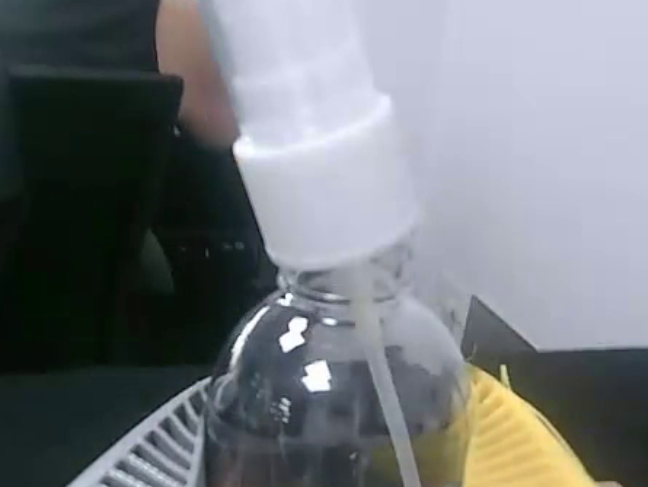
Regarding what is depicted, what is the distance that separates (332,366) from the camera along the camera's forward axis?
0.099m

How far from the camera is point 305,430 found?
98 mm

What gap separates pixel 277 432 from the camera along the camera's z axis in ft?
0.327

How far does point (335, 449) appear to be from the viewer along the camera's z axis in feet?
0.320

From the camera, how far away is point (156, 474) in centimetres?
9.8

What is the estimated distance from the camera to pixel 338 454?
0.320 feet
